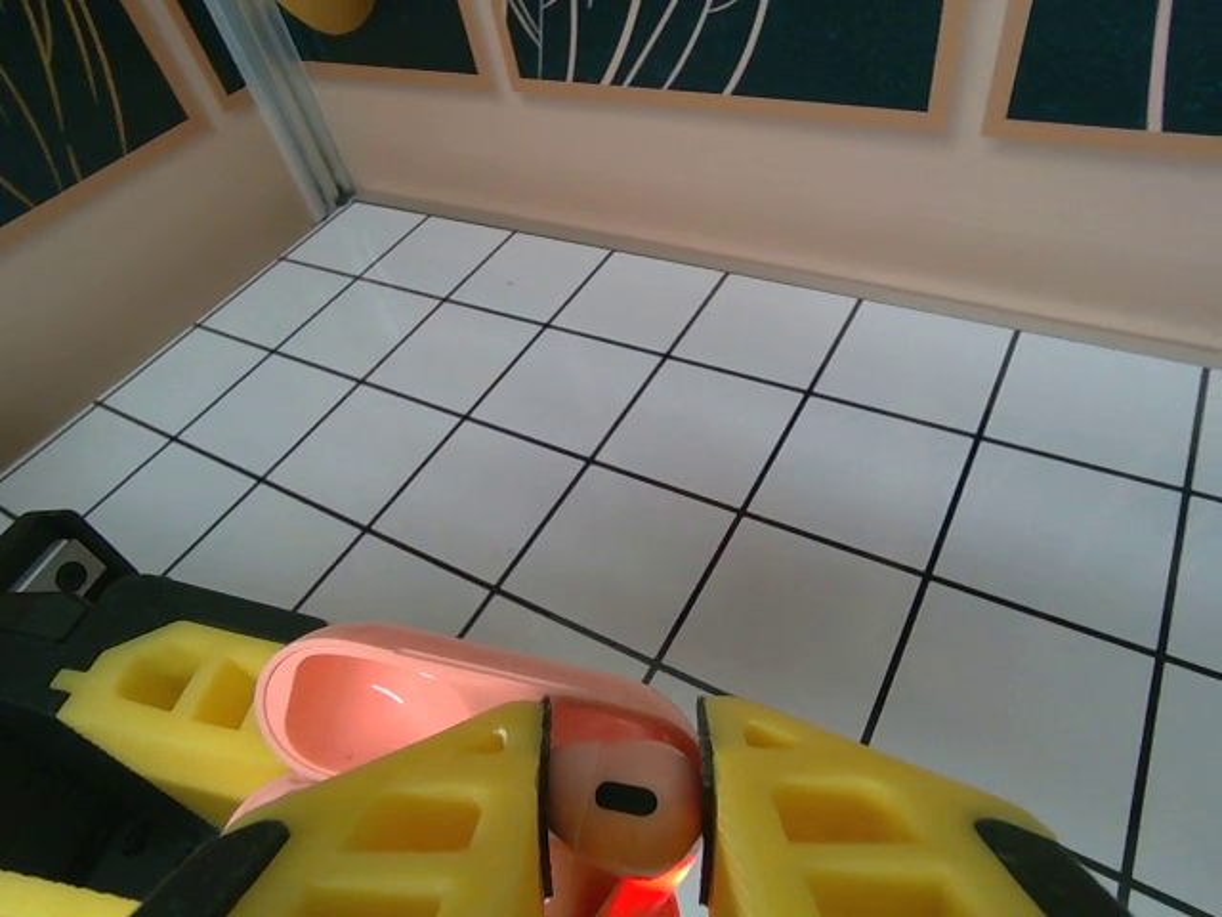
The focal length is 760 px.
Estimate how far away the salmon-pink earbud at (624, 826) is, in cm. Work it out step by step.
True span ≈ 1.4 cm
Endpoints: (624, 742), (624, 875)
Span in the image = 875 − 742 = 133 px
Depth = focal length × true span / span in the image = 760 × 1.4 / 133 = 8.0 cm
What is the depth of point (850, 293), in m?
0.526
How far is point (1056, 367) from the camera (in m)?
0.446
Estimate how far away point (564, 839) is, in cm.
8.2
